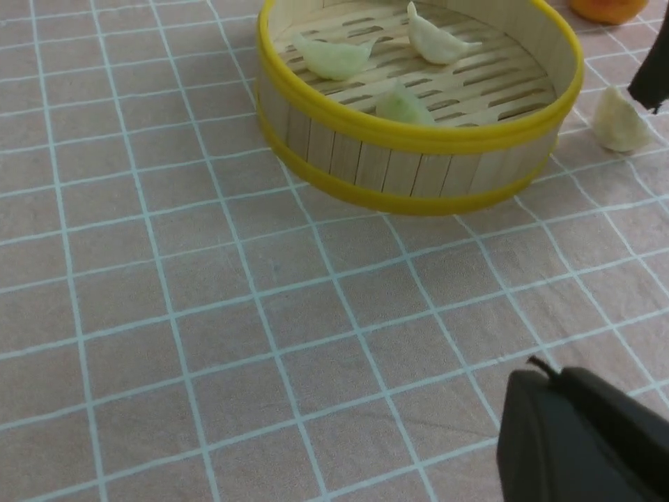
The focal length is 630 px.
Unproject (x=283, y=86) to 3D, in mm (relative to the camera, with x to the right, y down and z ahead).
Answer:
(-31, -99, 382)

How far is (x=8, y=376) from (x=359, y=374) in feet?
0.581

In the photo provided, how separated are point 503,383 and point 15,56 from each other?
0.413m

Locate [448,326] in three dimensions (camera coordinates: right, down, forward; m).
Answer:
(0.064, 0.043, 0.356)

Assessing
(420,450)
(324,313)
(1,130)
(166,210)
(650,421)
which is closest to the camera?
(650,421)

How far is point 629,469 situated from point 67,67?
0.475 m

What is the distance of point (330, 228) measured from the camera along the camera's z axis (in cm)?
39.3

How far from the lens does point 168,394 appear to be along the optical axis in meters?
0.311

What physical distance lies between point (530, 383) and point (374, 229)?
0.289 meters

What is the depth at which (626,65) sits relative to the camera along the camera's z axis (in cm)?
54.4

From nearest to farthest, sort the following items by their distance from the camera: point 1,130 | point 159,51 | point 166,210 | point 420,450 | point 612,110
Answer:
point 420,450
point 166,210
point 1,130
point 612,110
point 159,51

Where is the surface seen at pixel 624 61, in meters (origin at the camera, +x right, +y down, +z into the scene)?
(0.245, -0.160, 0.548)

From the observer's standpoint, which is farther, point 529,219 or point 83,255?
point 529,219

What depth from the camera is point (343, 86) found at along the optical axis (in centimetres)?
43.7

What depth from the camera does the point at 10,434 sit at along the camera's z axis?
0.951ft

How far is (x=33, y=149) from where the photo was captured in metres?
0.408

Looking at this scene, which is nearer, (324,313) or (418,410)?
(418,410)

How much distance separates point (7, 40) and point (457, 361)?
1.344 feet

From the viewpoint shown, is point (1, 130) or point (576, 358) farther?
point (1, 130)

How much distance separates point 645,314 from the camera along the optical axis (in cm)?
37.9

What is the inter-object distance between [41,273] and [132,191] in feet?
0.256

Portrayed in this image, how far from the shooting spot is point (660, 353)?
0.362m

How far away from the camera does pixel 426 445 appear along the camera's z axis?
1.019 ft
